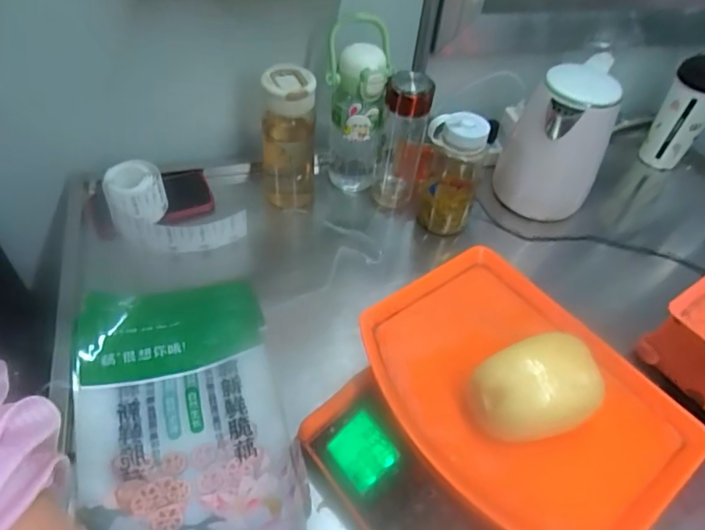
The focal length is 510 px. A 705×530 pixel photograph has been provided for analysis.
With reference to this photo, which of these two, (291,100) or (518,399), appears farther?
(291,100)

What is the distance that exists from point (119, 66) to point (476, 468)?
664mm

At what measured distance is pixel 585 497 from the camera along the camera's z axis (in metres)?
0.416

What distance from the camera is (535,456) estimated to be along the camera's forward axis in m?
0.436

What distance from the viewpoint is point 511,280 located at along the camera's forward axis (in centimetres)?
56.5

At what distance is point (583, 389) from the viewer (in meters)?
0.415

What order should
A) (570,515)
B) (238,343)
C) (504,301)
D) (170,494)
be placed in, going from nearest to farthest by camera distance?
(570,515)
(170,494)
(504,301)
(238,343)

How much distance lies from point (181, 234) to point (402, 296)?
327 mm

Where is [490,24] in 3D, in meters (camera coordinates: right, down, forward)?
(0.216, -0.376, 0.804)

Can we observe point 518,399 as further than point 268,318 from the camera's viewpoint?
No

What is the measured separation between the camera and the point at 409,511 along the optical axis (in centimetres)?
46.7

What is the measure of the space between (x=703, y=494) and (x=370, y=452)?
36.6 cm

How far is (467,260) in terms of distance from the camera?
0.579 m

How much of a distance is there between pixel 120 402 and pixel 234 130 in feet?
1.484

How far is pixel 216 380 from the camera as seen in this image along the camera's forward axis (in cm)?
58.1

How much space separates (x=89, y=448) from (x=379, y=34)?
2.017 ft

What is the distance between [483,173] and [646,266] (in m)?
0.734

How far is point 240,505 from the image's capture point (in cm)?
49.6

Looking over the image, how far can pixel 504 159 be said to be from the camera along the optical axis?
0.829 metres

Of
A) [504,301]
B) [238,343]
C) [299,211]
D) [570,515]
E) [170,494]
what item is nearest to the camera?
[570,515]

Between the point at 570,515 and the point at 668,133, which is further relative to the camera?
the point at 668,133

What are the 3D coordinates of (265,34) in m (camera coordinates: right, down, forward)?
(-0.115, -0.306, 0.683)

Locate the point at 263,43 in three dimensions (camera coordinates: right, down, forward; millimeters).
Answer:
(-120, -299, 695)
